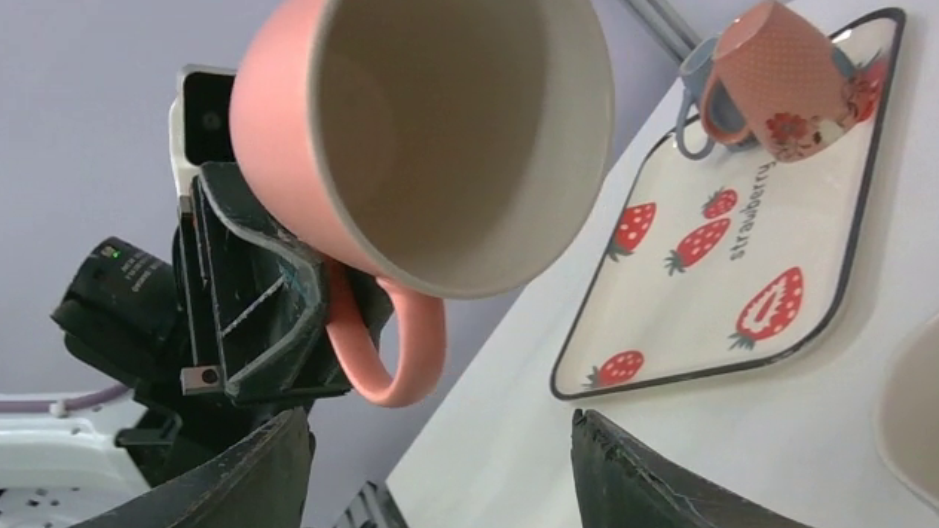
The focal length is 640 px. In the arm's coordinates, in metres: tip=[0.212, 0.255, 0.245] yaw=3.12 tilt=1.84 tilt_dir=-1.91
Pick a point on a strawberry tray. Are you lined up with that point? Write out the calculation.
Strawberry tray: at (718, 287)
Where the gripper would land, going straight down: below the picture
Gap right in the picture ≈ 0.064 m
Gap up in the picture ≈ 0.330 m
Picture right, in the arm's axes = (cos(yaw), sin(yaw)) = (cos(3.12), sin(3.12)) = (-1.000, 0.022)
Picture up, in the arm's axes = (-sin(yaw), cos(yaw)) = (-0.022, -1.000)
Move = gap right × picture right + gap up × picture up = 0.064 × (-1.000, 0.022) + 0.330 × (-0.022, -1.000) = (-0.071, -0.329) m
Goal = tip + move = (0.212, 0.255) + (-0.071, -0.329) = (0.141, -0.074) m
Length of the move = √((-0.071)² + (-0.329)²) = 0.337 m
Lined up (within 0.02 m)? 0.337 ≥ 0.02, so no
